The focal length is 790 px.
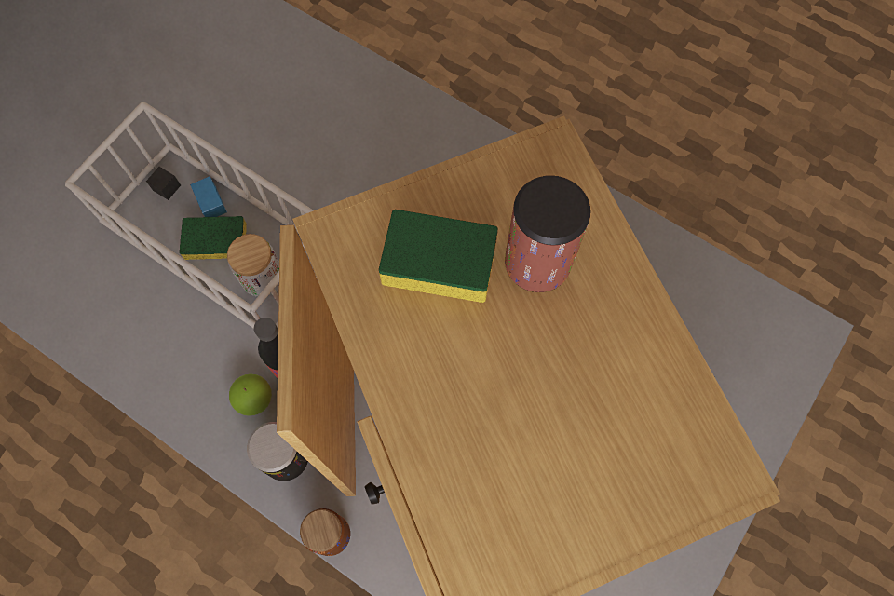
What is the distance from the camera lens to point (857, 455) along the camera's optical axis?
81.67 inches

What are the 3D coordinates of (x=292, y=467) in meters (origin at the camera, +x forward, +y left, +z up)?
(1.183, 0.231, -0.254)

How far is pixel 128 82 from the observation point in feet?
4.940

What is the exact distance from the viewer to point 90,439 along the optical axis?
2.094 metres

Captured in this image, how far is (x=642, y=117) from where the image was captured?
7.978 feet

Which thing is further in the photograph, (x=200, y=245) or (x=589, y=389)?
(x=200, y=245)

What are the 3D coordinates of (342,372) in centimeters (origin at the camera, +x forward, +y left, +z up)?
(114.4, 15.2, -10.8)

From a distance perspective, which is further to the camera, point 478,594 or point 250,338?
point 250,338

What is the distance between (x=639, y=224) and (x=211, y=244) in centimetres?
74.7

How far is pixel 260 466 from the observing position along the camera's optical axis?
114.7 cm

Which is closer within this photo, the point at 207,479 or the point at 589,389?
the point at 589,389

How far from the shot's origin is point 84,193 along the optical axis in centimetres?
126.3

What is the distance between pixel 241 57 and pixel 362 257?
0.904 meters

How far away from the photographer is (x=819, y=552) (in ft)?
6.533

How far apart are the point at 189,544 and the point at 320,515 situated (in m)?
1.042

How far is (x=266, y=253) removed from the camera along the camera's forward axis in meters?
1.265

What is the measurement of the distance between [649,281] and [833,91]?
2.057m
